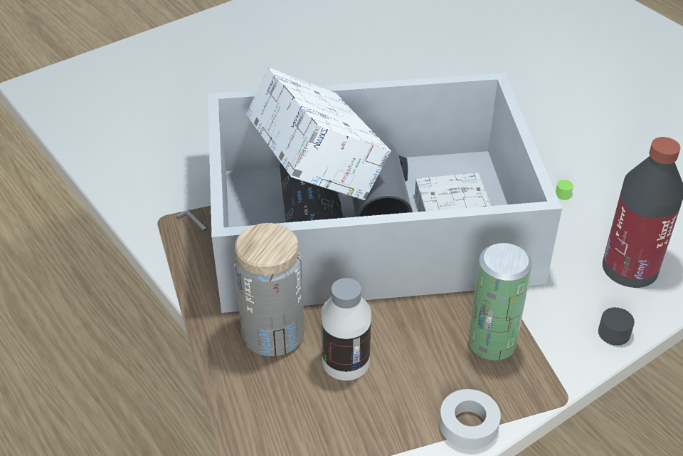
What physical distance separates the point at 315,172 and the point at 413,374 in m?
0.24

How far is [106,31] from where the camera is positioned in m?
2.95

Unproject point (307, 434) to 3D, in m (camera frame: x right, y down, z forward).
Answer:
(-0.034, 0.210, 0.978)

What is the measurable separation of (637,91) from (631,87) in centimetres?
1.2

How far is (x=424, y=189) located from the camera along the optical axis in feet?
3.94

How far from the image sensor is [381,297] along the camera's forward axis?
3.648 ft

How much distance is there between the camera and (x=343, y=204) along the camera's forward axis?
1.23 m

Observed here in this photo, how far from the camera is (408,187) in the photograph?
1.25 m

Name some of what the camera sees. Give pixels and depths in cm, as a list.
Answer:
- cap (616, 326): 105.2 cm
- box (316, 135): 102.7 cm

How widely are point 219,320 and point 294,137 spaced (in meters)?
0.22

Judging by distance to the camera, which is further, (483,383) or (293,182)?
(293,182)

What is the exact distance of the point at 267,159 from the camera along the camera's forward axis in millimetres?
1269

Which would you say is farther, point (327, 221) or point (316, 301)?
point (316, 301)

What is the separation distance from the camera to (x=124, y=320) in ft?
6.90

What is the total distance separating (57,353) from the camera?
2.04m

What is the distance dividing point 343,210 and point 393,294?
157 millimetres

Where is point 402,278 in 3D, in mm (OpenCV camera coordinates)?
(69, 57, 1094)

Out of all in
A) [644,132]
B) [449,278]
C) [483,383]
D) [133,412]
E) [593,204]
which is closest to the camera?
[483,383]
